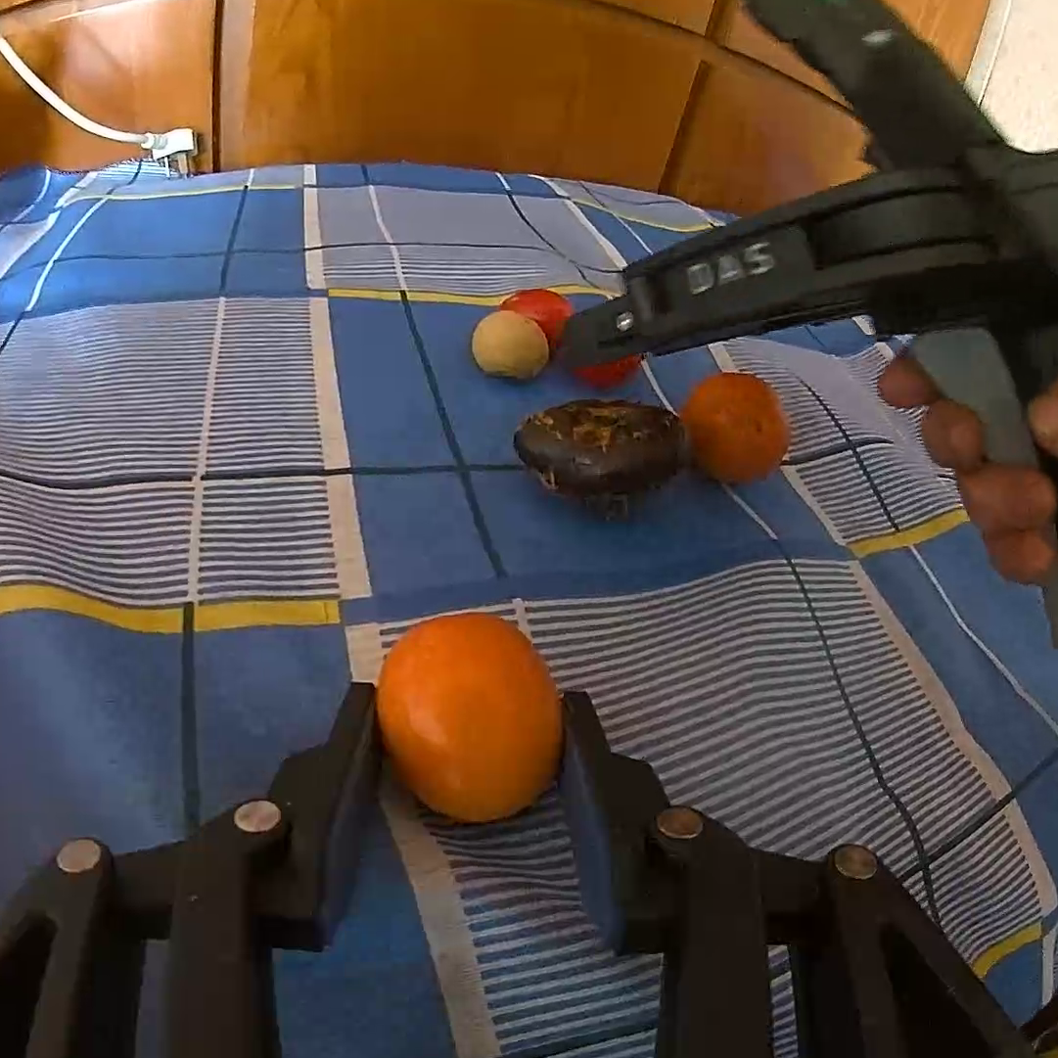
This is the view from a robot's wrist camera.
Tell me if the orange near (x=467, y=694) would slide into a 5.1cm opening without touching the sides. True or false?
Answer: True
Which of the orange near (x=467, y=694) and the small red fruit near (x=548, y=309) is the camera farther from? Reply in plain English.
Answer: Farther: the small red fruit
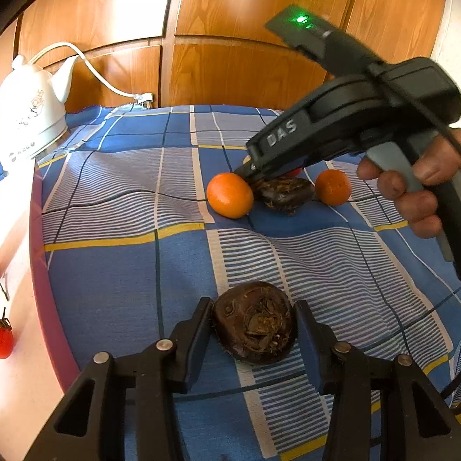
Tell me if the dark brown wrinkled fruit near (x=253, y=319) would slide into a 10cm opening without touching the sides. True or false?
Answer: True
